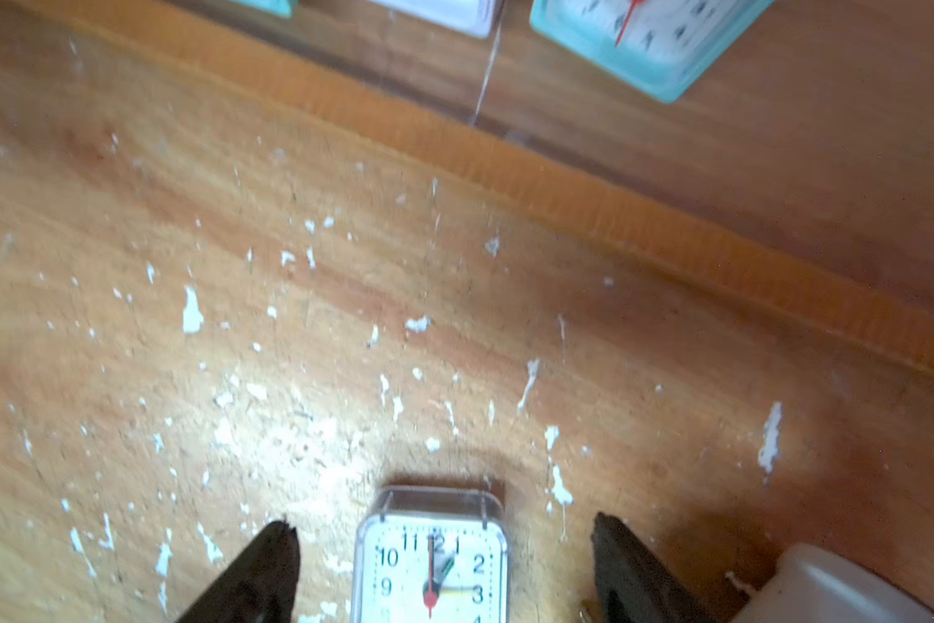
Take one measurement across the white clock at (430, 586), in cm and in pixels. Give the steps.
Physical size ≈ 6.0 cm
Edges: (353, 585), (507, 587)
Size in the image = √((507 - 353)² + (587 - 585)²) = 154 px
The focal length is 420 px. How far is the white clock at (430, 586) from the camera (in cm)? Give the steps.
Depth = focal length × physical size / size in the image = 420 × 6.0 / 154 = 16.4 cm
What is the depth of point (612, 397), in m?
0.179
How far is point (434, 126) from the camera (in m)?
0.156
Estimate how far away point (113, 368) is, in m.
0.191
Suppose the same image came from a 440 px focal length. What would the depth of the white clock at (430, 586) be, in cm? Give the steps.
Depth = focal length × physical size / size in the image = 440 × 6.0 / 154 = 17.1 cm
